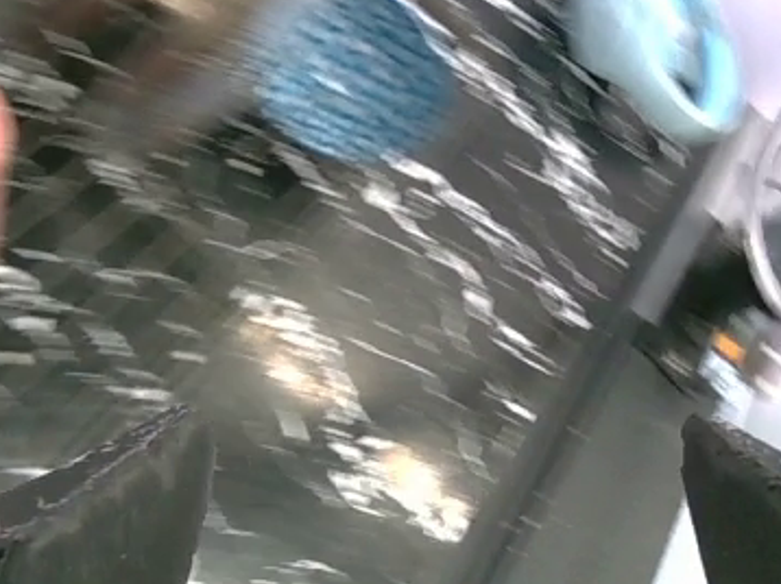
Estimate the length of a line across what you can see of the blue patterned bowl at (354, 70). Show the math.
Actual size ≈ 11.5 cm
Opposite edges: (269, 31), (443, 117)
Apparent size = √((443 - 269)² + (117 - 31)²) = 194 px
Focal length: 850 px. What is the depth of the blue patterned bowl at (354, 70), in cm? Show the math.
Distance = focal length · actual size / apparent size = 850 · 11.5 / 194 = 50.4 cm
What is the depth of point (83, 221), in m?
0.474
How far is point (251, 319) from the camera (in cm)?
51.3
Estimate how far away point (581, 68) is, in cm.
79.7
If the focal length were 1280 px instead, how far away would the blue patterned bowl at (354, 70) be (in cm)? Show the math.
Distance = focal length · actual size / apparent size = 1280 · 11.5 / 194 = 75.9 cm
